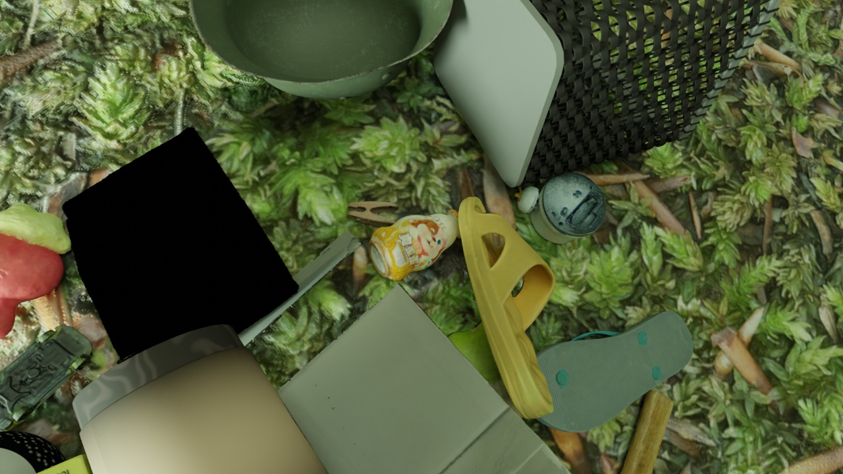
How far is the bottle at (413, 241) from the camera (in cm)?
68.3
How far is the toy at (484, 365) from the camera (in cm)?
66.9
